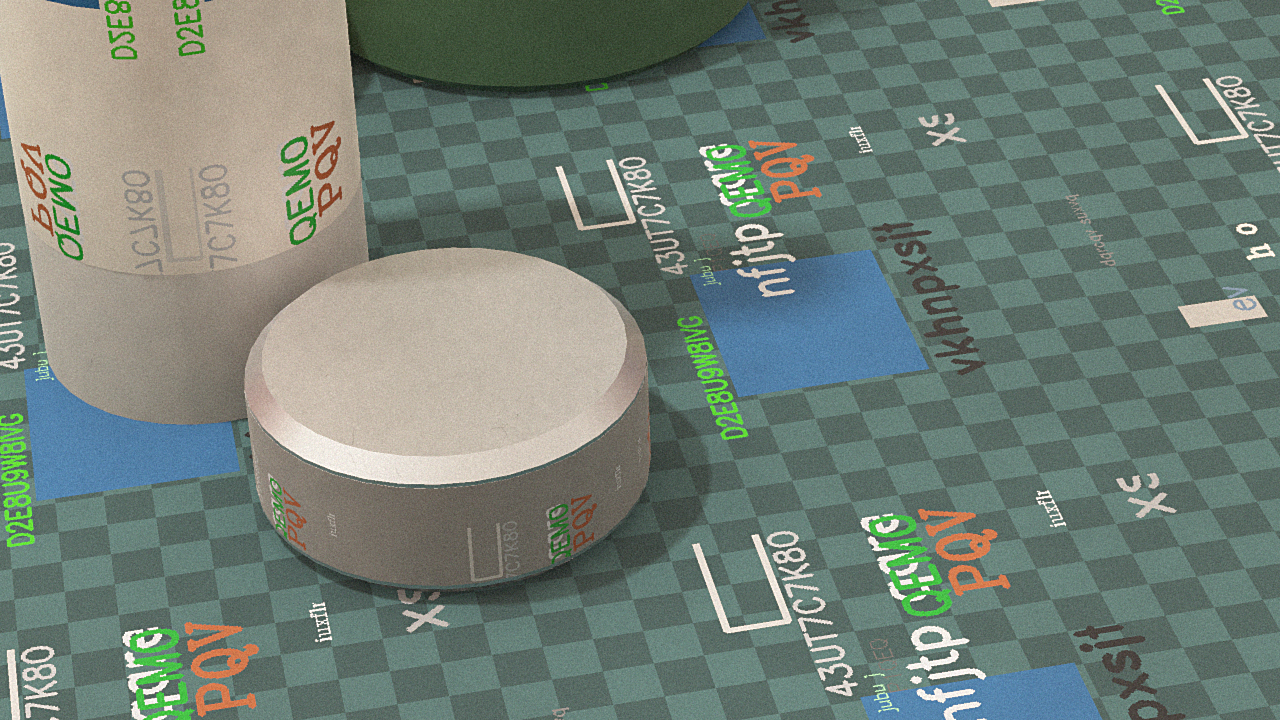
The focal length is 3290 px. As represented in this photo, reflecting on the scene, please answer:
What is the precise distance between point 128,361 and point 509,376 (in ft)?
0.313

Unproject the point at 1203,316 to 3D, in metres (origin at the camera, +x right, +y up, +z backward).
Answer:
(0.129, 0.010, -0.756)

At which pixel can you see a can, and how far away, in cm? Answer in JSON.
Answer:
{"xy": [449, 419], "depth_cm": 67.2}

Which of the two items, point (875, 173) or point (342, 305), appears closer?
point (342, 305)

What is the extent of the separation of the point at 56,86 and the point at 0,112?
0.164 metres

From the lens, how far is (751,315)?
2.500 feet

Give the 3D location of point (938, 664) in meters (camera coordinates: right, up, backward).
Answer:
(0.060, -0.061, -0.658)

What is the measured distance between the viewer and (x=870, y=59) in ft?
2.812

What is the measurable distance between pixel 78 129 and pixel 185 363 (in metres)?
0.061

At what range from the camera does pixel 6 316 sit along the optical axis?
0.771 meters

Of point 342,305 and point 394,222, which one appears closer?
point 342,305

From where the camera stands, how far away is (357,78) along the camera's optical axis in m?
0.857

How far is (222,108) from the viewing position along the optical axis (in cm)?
69.0

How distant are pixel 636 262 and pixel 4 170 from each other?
0.544 feet

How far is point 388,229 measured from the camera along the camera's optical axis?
2.615ft

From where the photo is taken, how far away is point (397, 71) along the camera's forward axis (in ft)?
2.803

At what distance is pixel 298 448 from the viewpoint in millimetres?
671
